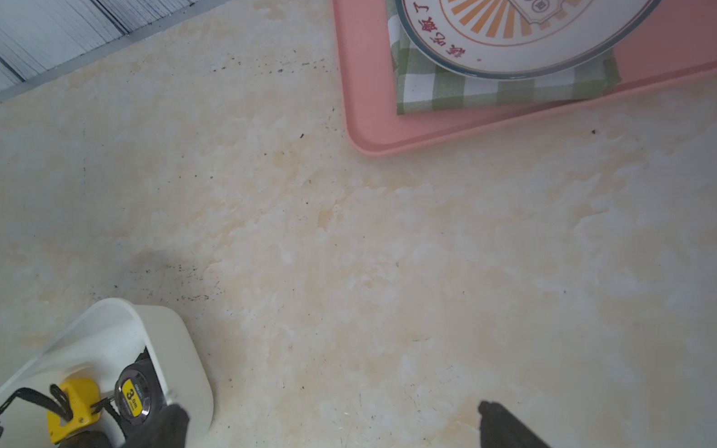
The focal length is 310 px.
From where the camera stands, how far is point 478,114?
27.6 cm

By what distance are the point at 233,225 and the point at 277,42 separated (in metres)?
0.20

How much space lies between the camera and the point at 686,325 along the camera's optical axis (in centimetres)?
22.6

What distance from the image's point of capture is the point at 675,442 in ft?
0.71

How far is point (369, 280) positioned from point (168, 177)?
0.886ft

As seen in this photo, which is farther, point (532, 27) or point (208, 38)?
point (208, 38)

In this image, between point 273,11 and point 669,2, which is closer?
point 669,2

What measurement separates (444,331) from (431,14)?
251mm

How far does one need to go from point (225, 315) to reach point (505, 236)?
0.28 metres

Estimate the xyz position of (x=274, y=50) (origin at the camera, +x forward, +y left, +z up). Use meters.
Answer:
(0.345, 0.097, 0.181)

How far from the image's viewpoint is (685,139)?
243mm

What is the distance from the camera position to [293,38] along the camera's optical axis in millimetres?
342

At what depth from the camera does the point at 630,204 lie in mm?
244

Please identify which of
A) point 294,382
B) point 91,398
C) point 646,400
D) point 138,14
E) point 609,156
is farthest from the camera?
point 138,14

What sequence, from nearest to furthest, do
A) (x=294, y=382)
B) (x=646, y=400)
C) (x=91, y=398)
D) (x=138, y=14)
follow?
(x=646, y=400)
(x=294, y=382)
(x=91, y=398)
(x=138, y=14)

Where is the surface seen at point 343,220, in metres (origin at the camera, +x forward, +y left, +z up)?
(0.294, 0.016, 0.002)

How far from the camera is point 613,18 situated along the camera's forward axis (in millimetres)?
229

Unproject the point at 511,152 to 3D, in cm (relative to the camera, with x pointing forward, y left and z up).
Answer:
(26.9, -12.6, 5.5)

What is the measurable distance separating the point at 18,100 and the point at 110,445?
1.664ft

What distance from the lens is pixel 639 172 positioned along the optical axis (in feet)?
0.81

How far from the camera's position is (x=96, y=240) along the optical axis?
368 millimetres

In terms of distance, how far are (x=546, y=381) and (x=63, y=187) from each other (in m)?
0.59

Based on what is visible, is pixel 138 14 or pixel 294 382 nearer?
pixel 294 382
